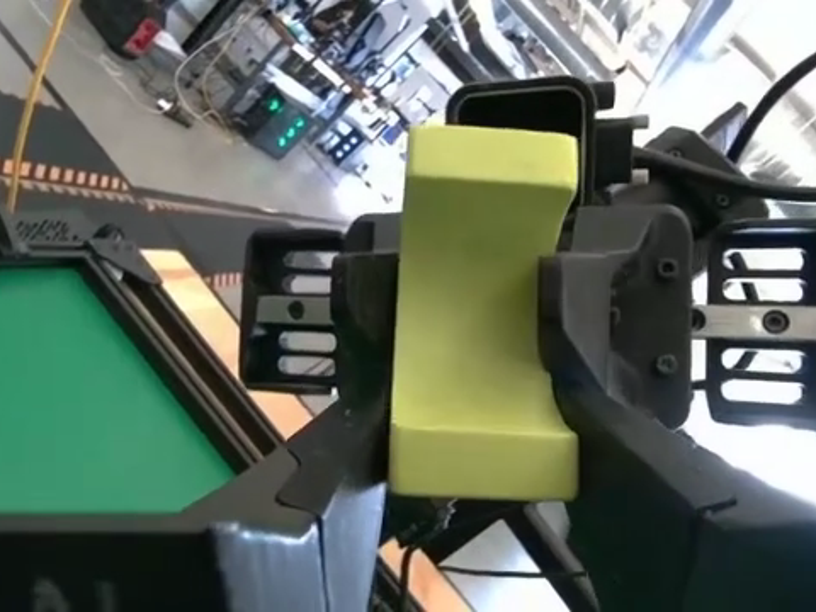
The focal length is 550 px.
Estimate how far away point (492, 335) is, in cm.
9.5
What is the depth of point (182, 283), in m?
0.645
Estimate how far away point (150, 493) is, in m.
0.414
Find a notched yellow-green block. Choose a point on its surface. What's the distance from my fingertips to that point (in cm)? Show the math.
Where the fingertips would meet: at (465, 408), depth ~ 11.0 cm
Notched yellow-green block: at (483, 441), depth ~ 8.4 cm
Forward = object depth - fingertip depth = 8.4 - 11.0 = -2.6 cm
Right of the fingertips ~ 0.0 cm
Down from the fingertips ~ 0.1 cm
Total distance = sqrt(forward**2 + right**2 + down**2) = sqrt((-2.6)**2 + 0.0**2 + 0.1**2) = 2.6 cm
